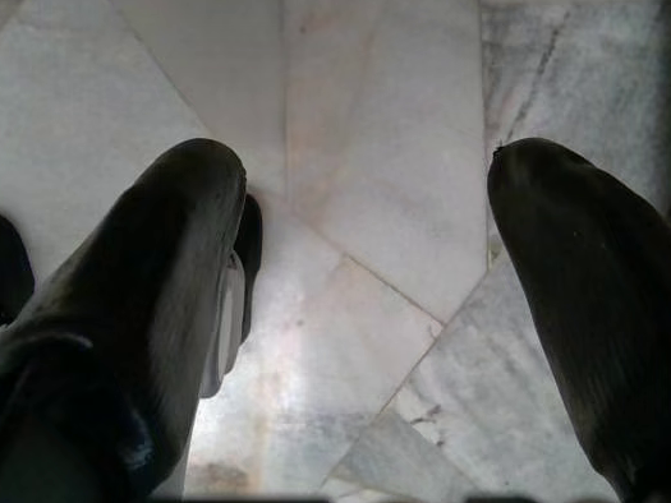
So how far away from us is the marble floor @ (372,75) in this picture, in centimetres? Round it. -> About 61 centimetres.
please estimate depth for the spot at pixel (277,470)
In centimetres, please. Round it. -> About 69 centimetres.
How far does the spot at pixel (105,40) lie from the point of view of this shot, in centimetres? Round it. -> About 60 centimetres.
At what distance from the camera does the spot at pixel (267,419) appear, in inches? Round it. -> About 27 inches.
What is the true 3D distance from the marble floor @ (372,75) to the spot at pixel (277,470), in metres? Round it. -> About 0.52 metres.
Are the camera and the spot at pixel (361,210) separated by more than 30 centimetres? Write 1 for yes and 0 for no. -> 1
